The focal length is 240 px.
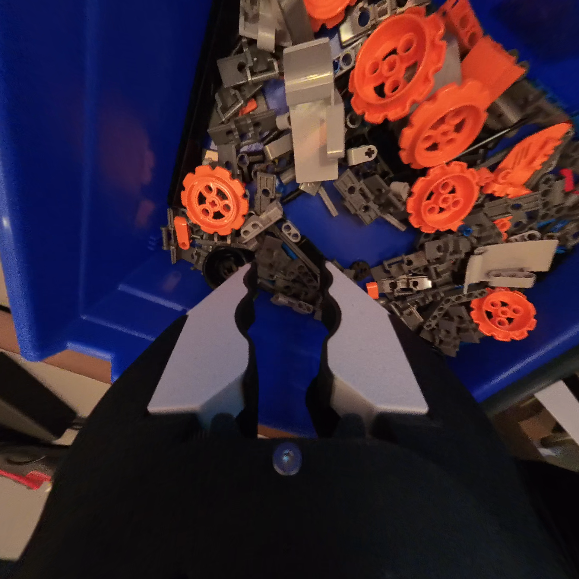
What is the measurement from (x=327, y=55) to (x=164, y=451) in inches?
5.60

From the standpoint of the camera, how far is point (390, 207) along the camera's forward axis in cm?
14.8

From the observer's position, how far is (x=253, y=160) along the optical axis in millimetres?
143

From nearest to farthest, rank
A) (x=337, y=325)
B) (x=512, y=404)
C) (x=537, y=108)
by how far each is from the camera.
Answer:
(x=337, y=325) → (x=537, y=108) → (x=512, y=404)

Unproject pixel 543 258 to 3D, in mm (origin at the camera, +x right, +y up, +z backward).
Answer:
(166, 20, -159)

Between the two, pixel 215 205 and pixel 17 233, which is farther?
pixel 215 205

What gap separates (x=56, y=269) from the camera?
0.093 m

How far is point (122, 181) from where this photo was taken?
106 millimetres

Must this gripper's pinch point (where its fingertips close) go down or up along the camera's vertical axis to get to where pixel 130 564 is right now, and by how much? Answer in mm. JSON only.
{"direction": "down", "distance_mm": 58}

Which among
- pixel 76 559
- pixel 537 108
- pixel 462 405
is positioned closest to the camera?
pixel 76 559

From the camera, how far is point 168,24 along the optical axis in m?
0.090

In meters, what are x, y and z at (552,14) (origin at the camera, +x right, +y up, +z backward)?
(0.099, 0.103, -0.091)

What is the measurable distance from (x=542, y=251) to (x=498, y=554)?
0.188 m

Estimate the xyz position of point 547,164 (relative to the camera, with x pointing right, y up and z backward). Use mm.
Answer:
(148, 72, -140)

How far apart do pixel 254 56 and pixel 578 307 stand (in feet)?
0.793

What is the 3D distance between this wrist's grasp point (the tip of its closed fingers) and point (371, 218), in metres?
0.061

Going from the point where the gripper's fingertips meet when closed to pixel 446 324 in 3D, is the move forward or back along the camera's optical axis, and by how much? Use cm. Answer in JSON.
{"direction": "forward", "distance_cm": 3.7}

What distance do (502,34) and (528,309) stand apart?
16.1cm

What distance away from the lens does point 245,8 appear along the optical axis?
10.1cm

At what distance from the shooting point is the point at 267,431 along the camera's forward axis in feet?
0.774

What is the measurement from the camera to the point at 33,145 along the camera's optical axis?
0.218ft

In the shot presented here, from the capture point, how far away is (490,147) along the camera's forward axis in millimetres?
138

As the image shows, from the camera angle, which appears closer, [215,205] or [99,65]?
[99,65]

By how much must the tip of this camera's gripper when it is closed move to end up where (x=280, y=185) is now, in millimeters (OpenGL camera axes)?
(-6, 51, -4)

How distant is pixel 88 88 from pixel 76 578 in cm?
11.4

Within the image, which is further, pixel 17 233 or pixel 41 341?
pixel 41 341

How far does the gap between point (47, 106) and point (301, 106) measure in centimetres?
9.9
